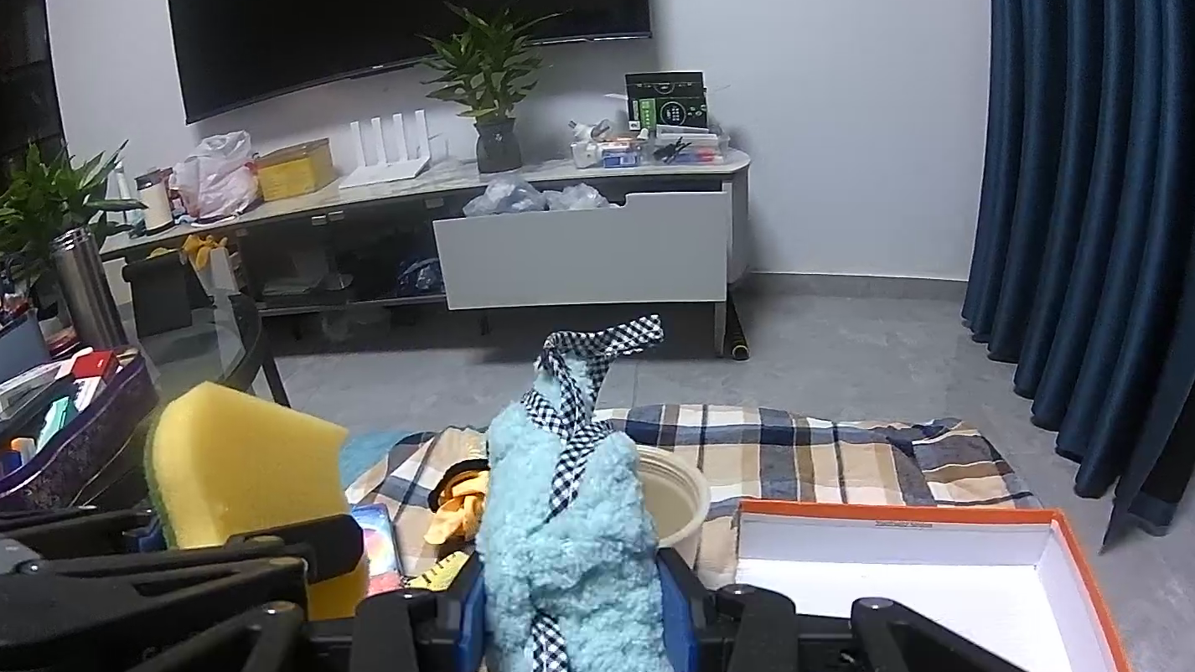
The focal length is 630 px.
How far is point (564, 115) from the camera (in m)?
1.486
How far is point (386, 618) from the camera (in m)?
0.090
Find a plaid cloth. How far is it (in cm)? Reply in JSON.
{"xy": [800, 447], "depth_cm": 48.5}
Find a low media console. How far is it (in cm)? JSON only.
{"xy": [567, 230], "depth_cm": 119.6}
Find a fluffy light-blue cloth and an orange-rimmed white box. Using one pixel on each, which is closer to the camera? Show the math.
Fluffy light-blue cloth: pixel (567, 548), depth: about 11.8 cm
Orange-rimmed white box: pixel (1068, 632), depth: about 27.3 cm
Compare the depths: 11.8 < 27.3
Closer: fluffy light-blue cloth
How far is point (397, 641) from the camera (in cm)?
8.3
